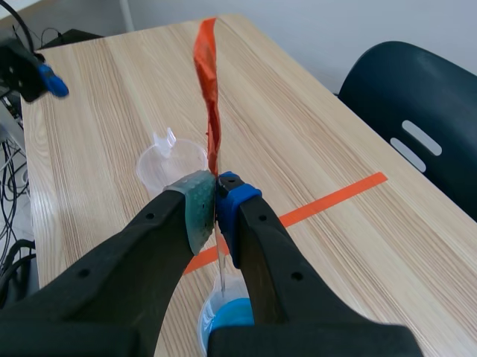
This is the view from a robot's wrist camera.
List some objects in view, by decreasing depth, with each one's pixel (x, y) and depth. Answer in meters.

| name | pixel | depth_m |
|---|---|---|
| dark blue plastic chair | [393, 83] | 0.640 |
| clear plastic cup | [169, 159] | 0.406 |

